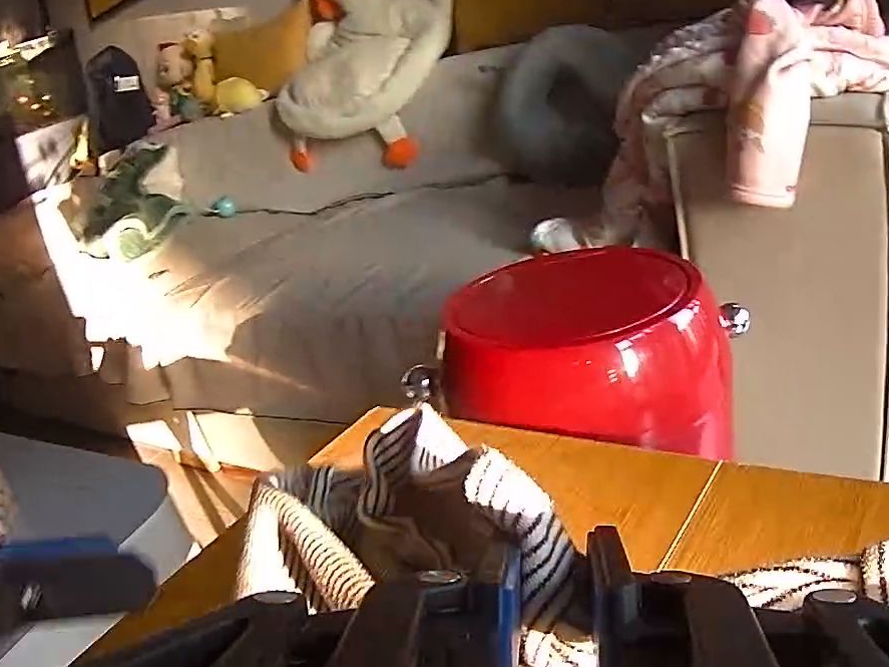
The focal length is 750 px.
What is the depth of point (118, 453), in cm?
165.0
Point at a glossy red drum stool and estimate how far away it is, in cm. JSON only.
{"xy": [592, 344], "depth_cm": 54.1}
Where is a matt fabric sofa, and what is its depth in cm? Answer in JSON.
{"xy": [340, 258], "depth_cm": 121.2}
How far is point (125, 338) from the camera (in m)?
1.402
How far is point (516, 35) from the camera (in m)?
1.523
